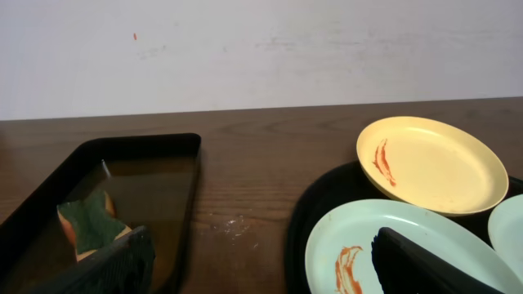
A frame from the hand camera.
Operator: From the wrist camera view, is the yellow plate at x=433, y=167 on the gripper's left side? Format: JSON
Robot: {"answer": false}
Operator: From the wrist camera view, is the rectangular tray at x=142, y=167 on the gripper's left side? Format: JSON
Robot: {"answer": true}
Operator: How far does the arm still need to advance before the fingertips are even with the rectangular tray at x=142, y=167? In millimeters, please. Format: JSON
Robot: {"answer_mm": 287}
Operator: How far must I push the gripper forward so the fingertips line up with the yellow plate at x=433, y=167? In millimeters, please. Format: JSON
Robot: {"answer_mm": 245}
